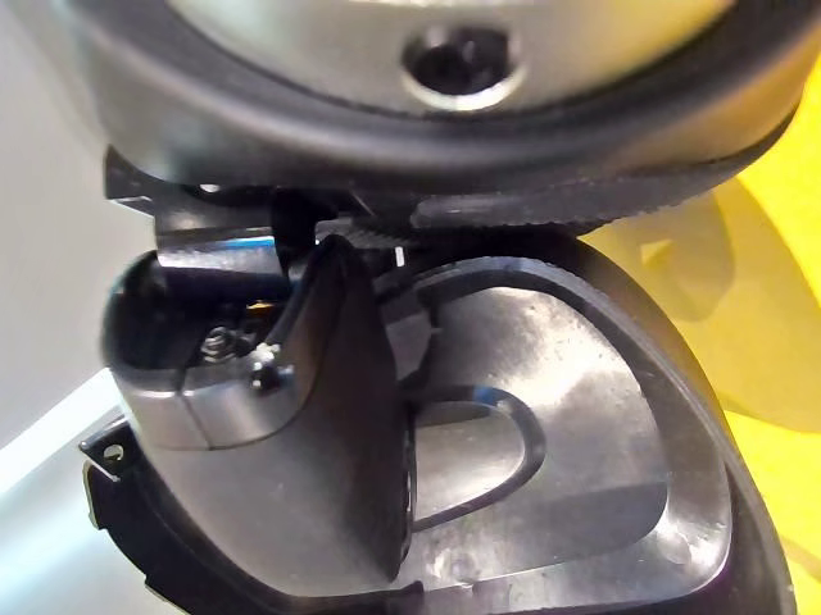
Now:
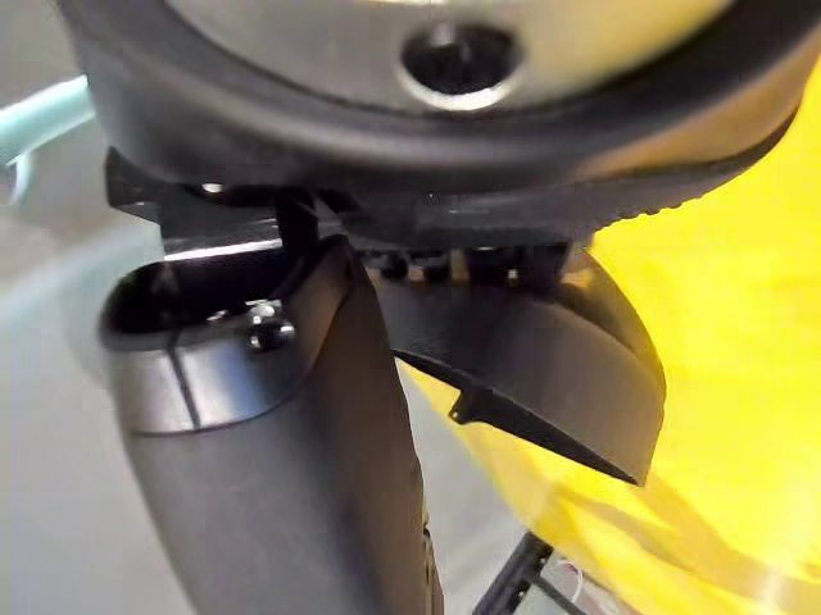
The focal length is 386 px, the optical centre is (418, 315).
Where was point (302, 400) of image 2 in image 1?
on the gripper
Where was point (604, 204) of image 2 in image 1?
on the gripper
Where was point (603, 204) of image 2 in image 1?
on the gripper
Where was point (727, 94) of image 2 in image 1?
on the gripper
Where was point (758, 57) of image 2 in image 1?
on the gripper
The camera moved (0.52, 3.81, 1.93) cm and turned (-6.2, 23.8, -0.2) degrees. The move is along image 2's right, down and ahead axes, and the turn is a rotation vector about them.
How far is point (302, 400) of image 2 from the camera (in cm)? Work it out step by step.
Match in image 1: it moves with the camera, so can't triangulate
Depth ≈ 5.3 cm
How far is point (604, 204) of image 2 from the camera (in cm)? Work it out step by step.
Match in image 1: it moves with the camera, so can't triangulate
Depth ≈ 5.9 cm
